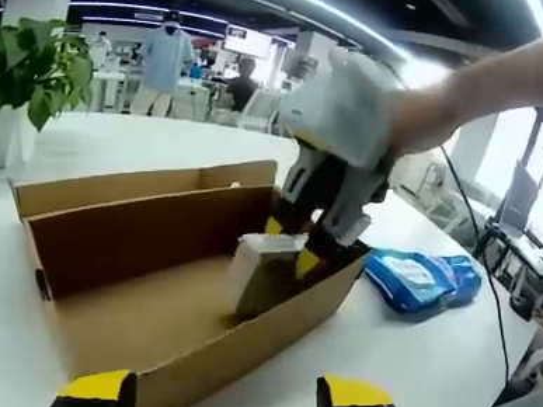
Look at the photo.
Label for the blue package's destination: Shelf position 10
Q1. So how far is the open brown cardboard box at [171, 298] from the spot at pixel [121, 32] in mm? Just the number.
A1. 6688

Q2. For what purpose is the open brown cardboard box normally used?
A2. Storing or carrying items.

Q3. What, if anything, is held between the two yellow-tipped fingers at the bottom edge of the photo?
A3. Nothing is held between those two fingers.

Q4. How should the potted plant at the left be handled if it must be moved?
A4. It should be lifted by its pot and kept upright so that the leaves are not damaged.

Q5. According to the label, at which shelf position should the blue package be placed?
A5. The blue package should be placed at shelf position 10.

